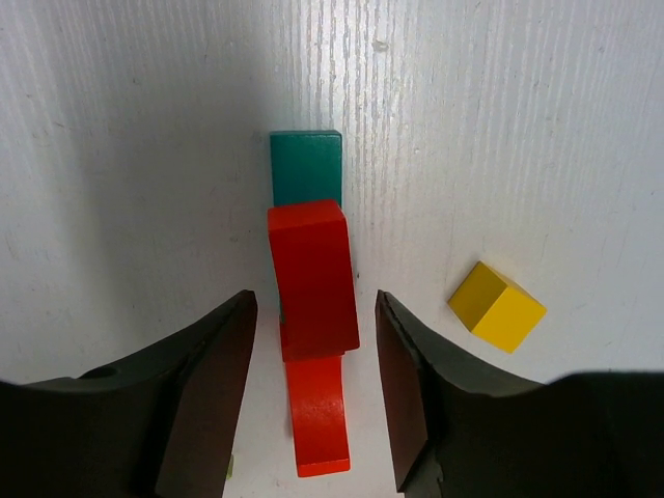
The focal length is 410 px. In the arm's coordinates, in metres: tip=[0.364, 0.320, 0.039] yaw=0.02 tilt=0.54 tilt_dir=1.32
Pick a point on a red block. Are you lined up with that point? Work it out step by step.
Red block: pixel (309, 246)
Spot straight below the gripper: (315, 300)
Offset right in the picture: about -0.002 m
Offset up in the picture: about 0.026 m
Picture right, in the arm's axes = (cos(yaw), sin(yaw)) = (cos(0.02), sin(0.02)) = (1.000, 0.020)
Picture up, in the arm's axes = (-sin(yaw), cos(yaw)) = (-0.020, 1.000)
Move = offset right * picture right + offset up * picture up = -0.002 * (1.000, 0.020) + 0.026 * (-0.020, 1.000) = (-0.003, 0.026) m
New position = tip + move = (0.364, 0.320) + (-0.003, 0.026) = (0.361, 0.346) m
Distance to move = sqrt((-0.003)^2 + 0.026^2) = 0.026 m
Lined up (within 0.02 m)? 0.026 >= 0.02, so no
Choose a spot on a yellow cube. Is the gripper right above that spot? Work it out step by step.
Yellow cube: pixel (494, 308)
Spot straight below the gripper: (315, 300)
Offset right in the picture: about 0.074 m
Offset up in the picture: about -0.010 m
Picture right, in the arm's axes = (cos(yaw), sin(yaw)) = (cos(0.02), sin(0.02)) = (1.000, 0.020)
Picture up, in the arm's axes = (-sin(yaw), cos(yaw)) = (-0.020, 1.000)
Move = offset right * picture right + offset up * picture up = 0.074 * (1.000, 0.020) + (-0.010) * (-0.020, 1.000) = (0.074, -0.009) m
New position = tip + move = (0.364, 0.320) + (0.074, -0.009) = (0.438, 0.311) m
Distance to move = sqrt(0.074^2 + (-0.009)^2) = 0.075 m
Lined up (within 0.02 m)? 0.075 >= 0.02, so no
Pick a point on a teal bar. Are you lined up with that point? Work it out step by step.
Teal bar: pixel (305, 156)
Spot straight below the gripper: (315, 300)
Offset right in the picture: about -0.001 m
Offset up in the picture: about 0.050 m
Picture right, in the arm's axes = (cos(yaw), sin(yaw)) = (cos(0.02), sin(0.02)) = (1.000, 0.020)
Picture up, in the arm's axes = (-sin(yaw), cos(yaw)) = (-0.020, 1.000)
Move = offset right * picture right + offset up * picture up = -0.001 * (1.000, 0.020) + 0.050 * (-0.020, 1.000) = (-0.002, 0.050) m
New position = tip + move = (0.364, 0.320) + (-0.002, 0.050) = (0.362, 0.370) m
Distance to move = sqrt((-0.002)^2 + 0.050^2) = 0.050 m
Lined up (within 0.02 m)? 0.050 >= 0.02, so no
